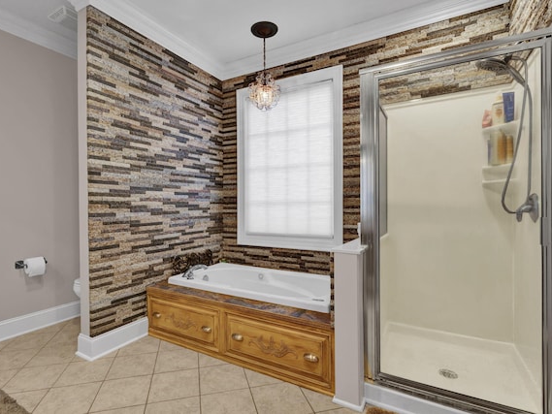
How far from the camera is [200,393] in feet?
6.02

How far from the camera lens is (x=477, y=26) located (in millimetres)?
2383

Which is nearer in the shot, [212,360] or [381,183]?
[381,183]

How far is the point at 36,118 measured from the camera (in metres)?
2.70

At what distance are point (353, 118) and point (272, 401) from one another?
7.85 feet

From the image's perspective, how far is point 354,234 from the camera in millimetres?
2831

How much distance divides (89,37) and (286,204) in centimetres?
226

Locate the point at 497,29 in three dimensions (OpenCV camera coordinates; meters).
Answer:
(1.71, -1.38, 2.34)

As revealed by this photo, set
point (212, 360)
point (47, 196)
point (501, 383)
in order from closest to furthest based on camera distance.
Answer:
1. point (501, 383)
2. point (212, 360)
3. point (47, 196)

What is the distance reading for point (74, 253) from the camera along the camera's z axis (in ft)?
9.86

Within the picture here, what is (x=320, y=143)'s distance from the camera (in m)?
3.01

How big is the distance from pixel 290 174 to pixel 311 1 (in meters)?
1.55

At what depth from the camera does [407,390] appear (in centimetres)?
170

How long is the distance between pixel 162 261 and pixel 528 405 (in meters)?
2.74

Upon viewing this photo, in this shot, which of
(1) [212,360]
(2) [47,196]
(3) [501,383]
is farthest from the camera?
(2) [47,196]

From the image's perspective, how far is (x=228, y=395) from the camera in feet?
5.99

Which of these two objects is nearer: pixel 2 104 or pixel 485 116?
pixel 485 116

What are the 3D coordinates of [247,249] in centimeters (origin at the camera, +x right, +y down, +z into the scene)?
(-33, 50, 341)

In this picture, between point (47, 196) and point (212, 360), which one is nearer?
point (212, 360)

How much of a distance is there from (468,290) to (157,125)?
9.45 feet

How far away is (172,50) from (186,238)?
75.4 inches

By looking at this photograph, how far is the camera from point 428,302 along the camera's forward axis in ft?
7.22

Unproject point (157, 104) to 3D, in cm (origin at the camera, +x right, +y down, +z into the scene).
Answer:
(-114, -99, 277)
